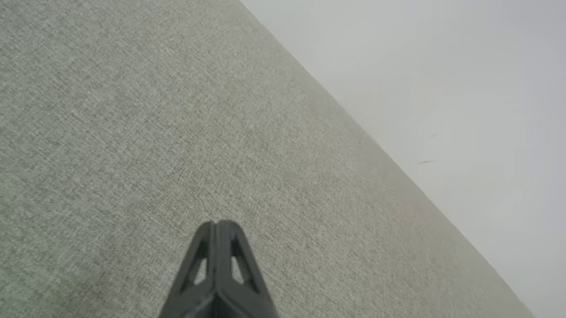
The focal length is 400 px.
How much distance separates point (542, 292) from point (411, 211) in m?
0.583

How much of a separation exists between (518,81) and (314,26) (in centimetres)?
29.8

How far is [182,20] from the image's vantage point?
265mm

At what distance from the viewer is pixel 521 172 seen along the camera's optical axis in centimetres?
68.7

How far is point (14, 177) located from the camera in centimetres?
12.2

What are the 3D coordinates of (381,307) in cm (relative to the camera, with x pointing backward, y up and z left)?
(-23.4, -8.8, -5.8)

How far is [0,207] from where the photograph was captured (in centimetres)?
11.3

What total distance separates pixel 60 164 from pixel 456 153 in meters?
0.651

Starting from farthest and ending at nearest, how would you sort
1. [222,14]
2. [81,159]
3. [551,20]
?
[551,20]
[222,14]
[81,159]

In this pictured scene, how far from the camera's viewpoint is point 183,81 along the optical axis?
0.724 feet

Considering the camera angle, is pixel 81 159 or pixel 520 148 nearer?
pixel 81 159

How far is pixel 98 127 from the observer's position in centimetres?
15.8

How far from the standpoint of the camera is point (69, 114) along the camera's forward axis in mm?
152

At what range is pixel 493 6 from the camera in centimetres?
59.5

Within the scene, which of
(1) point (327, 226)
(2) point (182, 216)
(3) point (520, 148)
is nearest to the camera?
(2) point (182, 216)

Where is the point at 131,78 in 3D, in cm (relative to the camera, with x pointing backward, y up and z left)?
(-19.0, 4.0, 7.4)

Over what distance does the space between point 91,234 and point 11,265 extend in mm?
29

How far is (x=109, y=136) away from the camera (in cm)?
16.0

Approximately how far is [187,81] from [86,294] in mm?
139

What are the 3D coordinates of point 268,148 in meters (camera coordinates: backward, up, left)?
(-0.244, 0.006, 0.010)

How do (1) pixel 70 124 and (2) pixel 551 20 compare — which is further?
(2) pixel 551 20

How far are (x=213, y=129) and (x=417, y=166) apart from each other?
1.797ft

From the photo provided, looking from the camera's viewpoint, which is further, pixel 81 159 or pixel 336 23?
pixel 336 23
